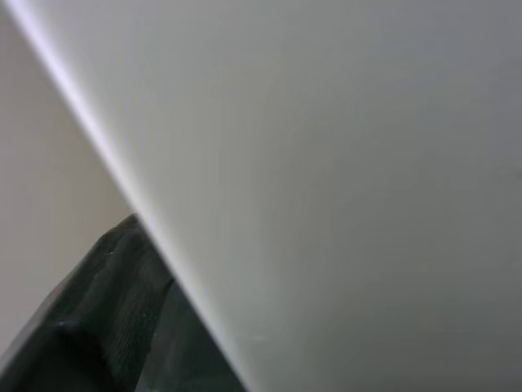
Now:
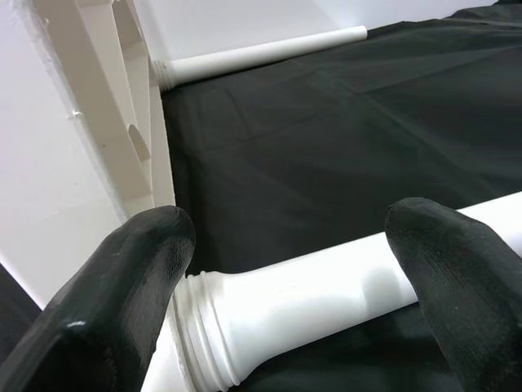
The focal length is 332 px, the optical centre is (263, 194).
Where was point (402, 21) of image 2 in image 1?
out of view
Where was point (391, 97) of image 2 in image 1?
out of view
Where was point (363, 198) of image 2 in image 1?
out of view
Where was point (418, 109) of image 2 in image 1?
out of view
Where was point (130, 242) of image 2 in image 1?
on the gripper
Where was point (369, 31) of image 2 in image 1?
out of view
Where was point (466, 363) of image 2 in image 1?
on the gripper
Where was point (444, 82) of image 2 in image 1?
out of view
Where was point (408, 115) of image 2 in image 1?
out of view
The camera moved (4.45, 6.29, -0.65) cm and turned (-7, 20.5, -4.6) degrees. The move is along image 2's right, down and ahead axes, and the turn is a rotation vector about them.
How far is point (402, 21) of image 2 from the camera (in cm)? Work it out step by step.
Match in image 1: out of view, so can't triangulate
Depth by eye ≈ 64.3 cm
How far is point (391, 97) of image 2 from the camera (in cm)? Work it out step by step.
Match in image 1: out of view, so can't triangulate
Depth by eye ≈ 36.1 cm
